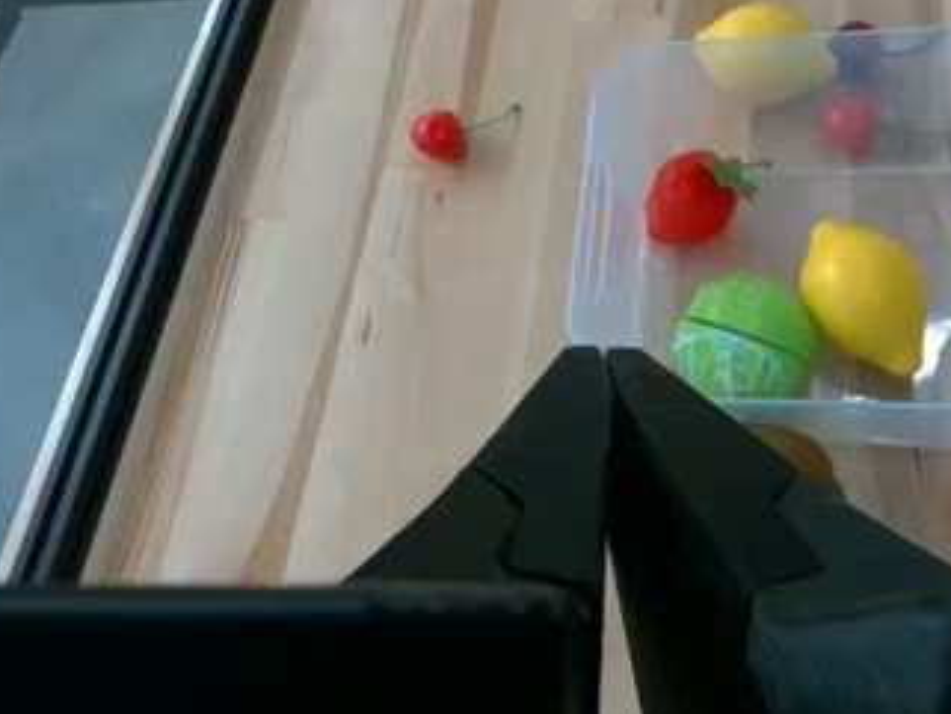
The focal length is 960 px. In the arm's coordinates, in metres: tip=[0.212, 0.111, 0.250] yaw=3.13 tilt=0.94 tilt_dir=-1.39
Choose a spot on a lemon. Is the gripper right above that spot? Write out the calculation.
Lemon: pixel (863, 291)
Going straight down, the gripper lands at: (764, 686)
Offset right in the picture ≈ 0.054 m
Offset up in the picture ≈ 0.128 m
Picture right, in the arm's axes = (cos(yaw), sin(yaw)) = (cos(3.13), sin(3.13)) = (-1.000, 0.012)
Picture up, in the arm's axes = (-sin(yaw), cos(yaw)) = (-0.012, -1.000)
Move = offset right × picture right + offset up × picture up = 0.054 × (-1.000, 0.012) + 0.128 × (-0.012, -1.000) = (-0.056, -0.127) m
Goal = tip + move = (0.212, 0.111) + (-0.056, -0.127) = (0.156, -0.016) m
Length of the move = √((-0.056)² + (-0.127)²) = 0.139 m
Lined up (within 0.02 m)? 0.139 ≥ 0.02, so no
